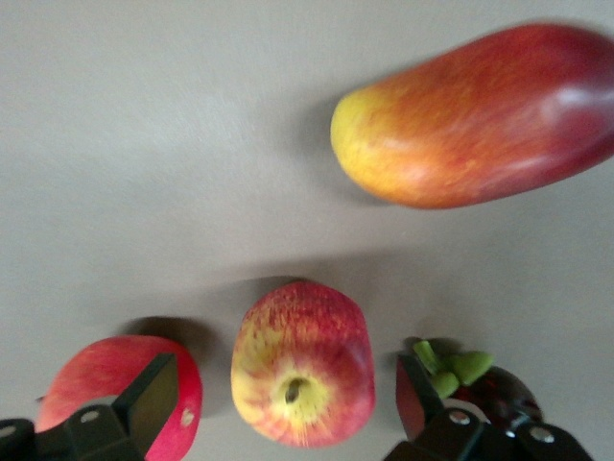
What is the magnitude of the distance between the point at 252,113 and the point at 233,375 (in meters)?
0.127

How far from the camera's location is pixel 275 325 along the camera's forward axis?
164 millimetres

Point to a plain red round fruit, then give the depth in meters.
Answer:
(105,380), 0.179 meters

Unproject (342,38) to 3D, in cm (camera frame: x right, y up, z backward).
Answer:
(1.6, 9.4, -17.8)

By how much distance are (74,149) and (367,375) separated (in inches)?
7.57

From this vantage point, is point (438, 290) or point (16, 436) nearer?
point (16, 436)

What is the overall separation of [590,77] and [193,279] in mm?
205

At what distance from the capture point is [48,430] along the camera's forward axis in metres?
0.106

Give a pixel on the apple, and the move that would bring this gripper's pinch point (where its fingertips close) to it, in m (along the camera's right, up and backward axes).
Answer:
[302,364], offset (0.007, 0.007, 0.006)

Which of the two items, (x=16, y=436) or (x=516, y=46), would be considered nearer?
(x=16, y=436)

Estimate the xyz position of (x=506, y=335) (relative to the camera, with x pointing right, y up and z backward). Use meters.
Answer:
(0.115, -0.059, -0.216)

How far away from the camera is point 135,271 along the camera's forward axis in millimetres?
219

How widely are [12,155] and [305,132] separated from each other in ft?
0.534

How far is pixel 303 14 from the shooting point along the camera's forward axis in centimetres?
17.6

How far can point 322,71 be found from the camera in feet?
0.599

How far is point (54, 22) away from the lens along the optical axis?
0.603 feet

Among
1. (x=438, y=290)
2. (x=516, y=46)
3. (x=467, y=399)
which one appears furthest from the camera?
(x=438, y=290)

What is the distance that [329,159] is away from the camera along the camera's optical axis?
0.195 m

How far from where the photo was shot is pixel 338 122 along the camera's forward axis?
0.517ft
